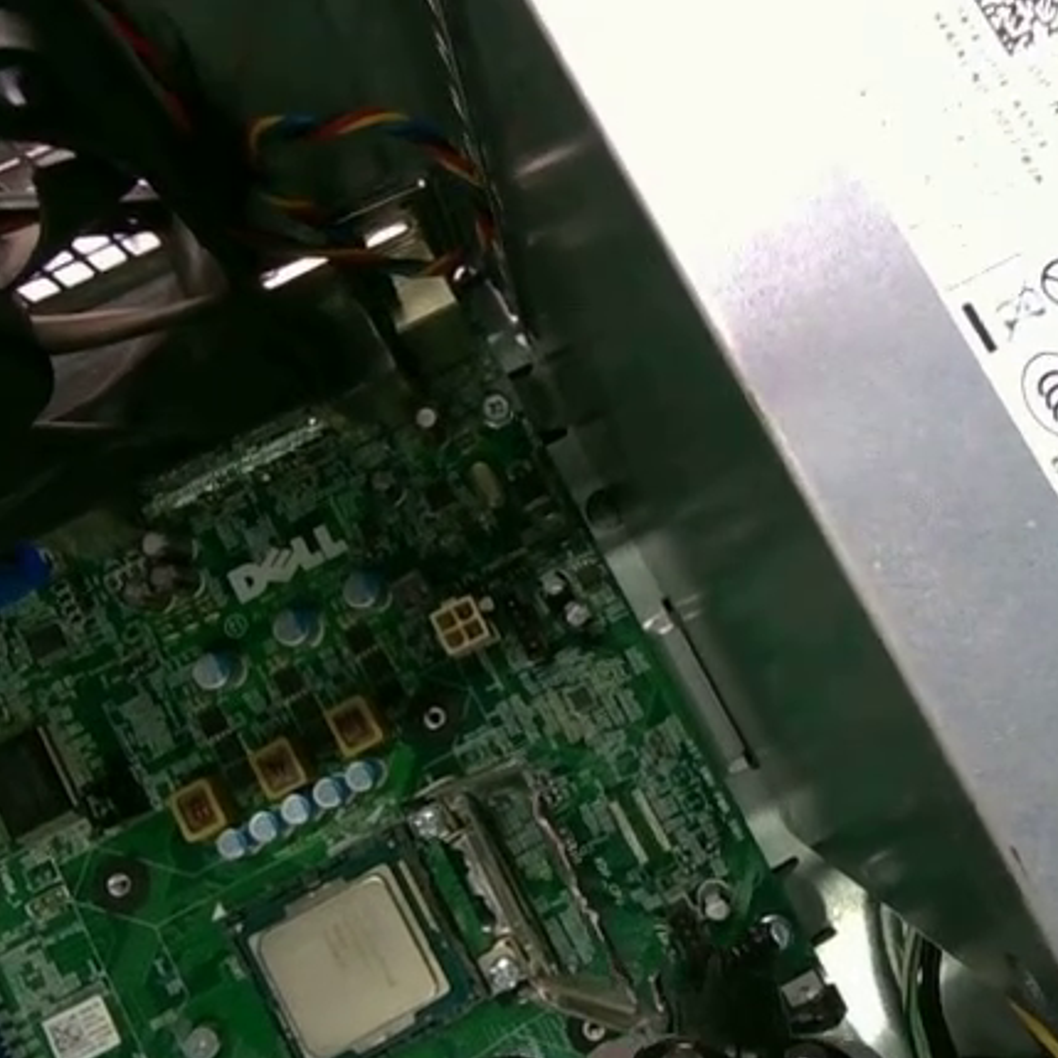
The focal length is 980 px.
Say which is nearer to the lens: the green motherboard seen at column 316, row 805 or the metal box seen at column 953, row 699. the metal box
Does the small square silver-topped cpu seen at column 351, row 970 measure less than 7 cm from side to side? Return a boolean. true
